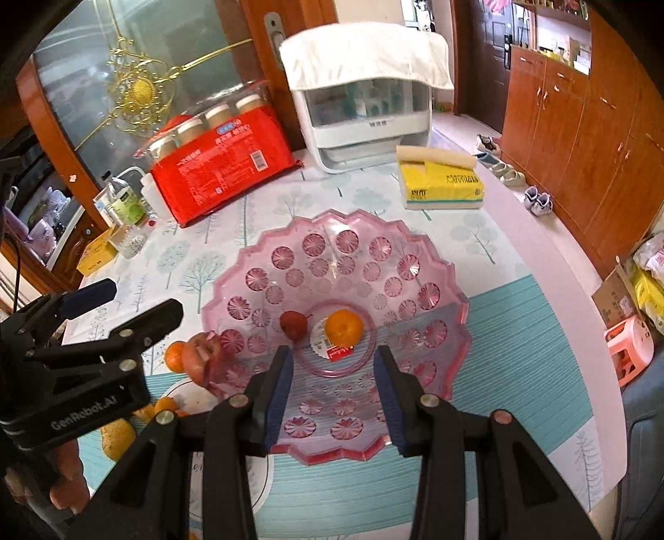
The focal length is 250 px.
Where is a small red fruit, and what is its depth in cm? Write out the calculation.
Pixel: (294, 325)
Opposite edges: (293, 310), (293, 343)
Size in pixels = 343 − 310 = 33 px
Real size ≈ 3.8 cm
Depth = focal length × real size ÷ size in pixels = 250 × 3.8 ÷ 33 = 28.8 cm
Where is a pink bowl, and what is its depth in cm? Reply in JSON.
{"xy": [419, 258], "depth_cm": 26.8}
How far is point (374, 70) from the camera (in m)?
0.284
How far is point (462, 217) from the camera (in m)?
0.362
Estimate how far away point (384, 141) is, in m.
0.430
